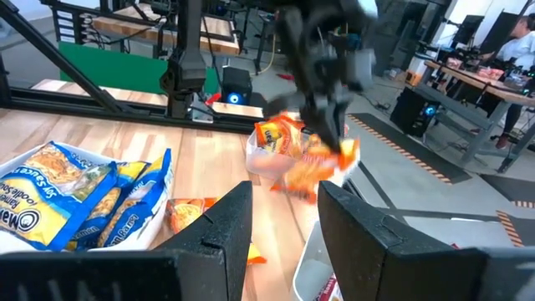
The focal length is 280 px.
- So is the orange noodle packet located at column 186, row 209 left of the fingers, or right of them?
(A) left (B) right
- A
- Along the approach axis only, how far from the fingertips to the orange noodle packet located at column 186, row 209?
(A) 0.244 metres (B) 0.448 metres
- A
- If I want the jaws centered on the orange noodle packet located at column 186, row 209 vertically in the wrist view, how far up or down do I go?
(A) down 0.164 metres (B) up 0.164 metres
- A
